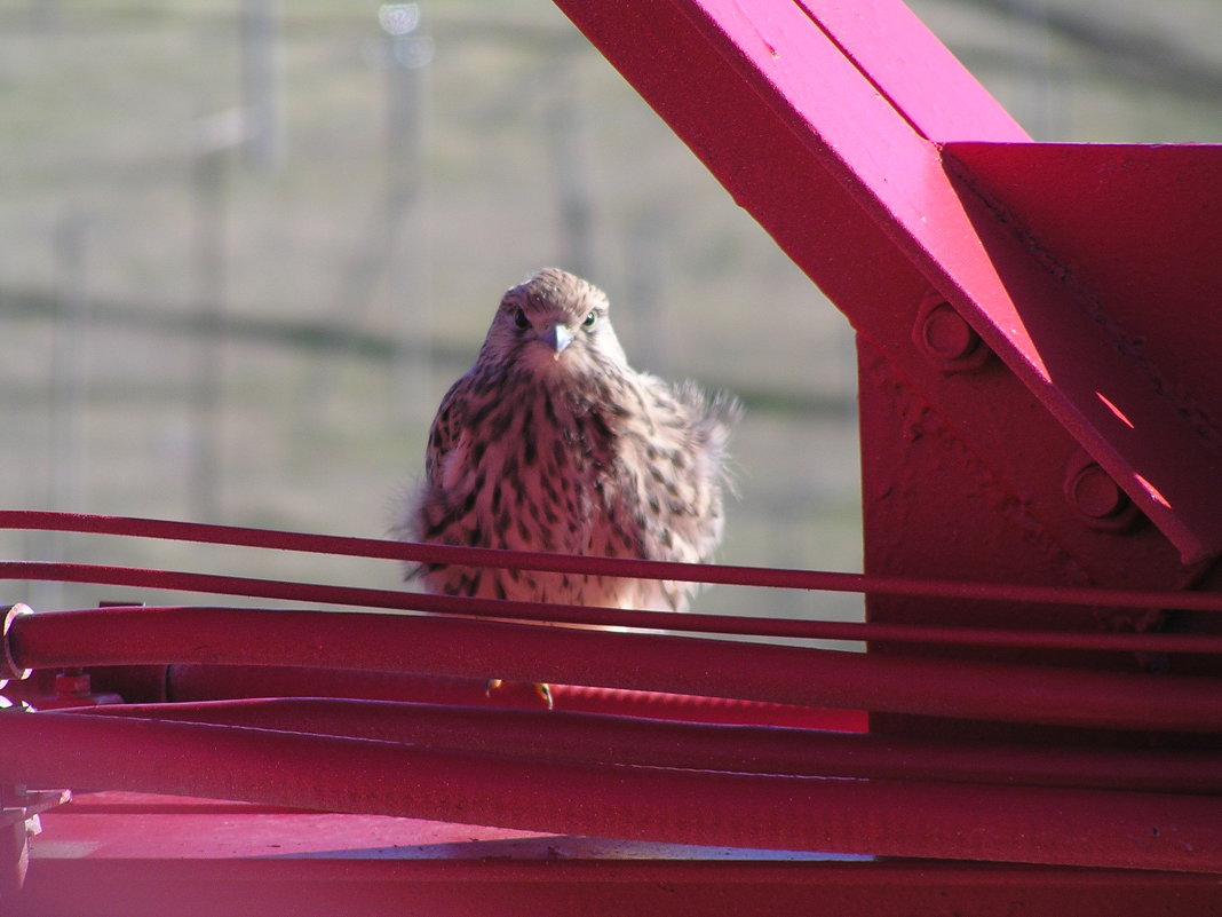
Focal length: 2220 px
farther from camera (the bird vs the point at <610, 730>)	The bird
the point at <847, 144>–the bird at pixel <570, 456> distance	0.365 m
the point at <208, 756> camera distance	0.725 m
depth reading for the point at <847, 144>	0.759 m
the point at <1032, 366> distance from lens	0.739 m
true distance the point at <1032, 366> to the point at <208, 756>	0.300 m
